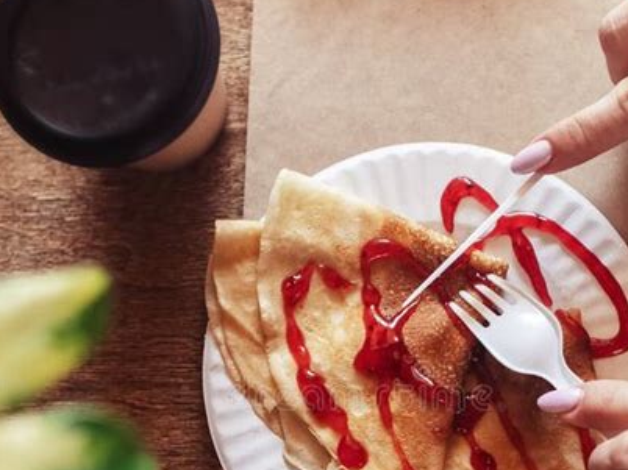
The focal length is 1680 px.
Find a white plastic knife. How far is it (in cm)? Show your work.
Position in the image: (474, 238)
Edges: (400, 309), (541, 174)
Size in pixels = sqrt((541 - 400)^2 + (309 - 174)^2) = 195 px
True size: about 8.3 cm
Depth = focal length * true size / size in pixels = 1680 * 8.3 / 195 = 71.5 cm
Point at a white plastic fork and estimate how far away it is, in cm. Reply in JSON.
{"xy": [528, 341], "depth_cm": 69.9}
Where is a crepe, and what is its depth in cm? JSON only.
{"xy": [419, 422], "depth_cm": 71.5}
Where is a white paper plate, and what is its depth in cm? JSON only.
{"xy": [419, 202], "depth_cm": 72.8}
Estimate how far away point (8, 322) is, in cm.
44.6
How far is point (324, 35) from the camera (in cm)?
74.2
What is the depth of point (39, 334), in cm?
44.6
